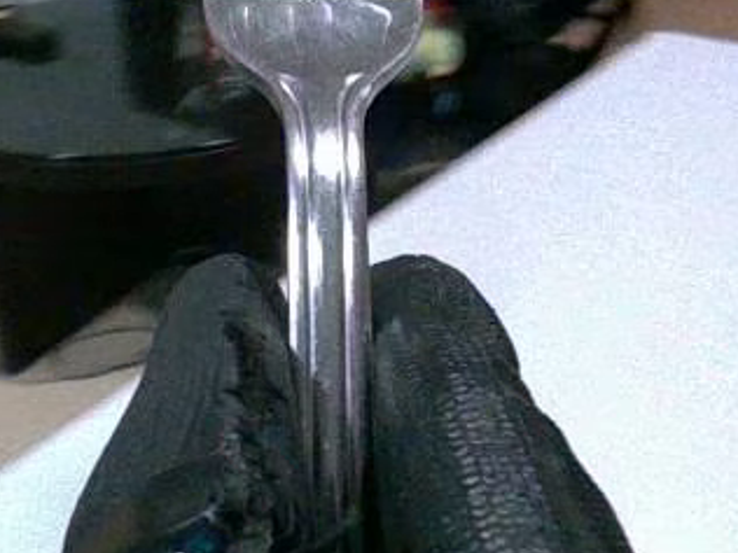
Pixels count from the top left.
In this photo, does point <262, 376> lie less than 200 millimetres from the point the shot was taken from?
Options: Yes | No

Yes

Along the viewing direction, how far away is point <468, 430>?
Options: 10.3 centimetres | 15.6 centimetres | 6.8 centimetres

6.8 centimetres

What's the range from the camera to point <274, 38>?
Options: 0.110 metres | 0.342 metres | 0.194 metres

0.110 metres

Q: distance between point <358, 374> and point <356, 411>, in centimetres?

0.4 centimetres

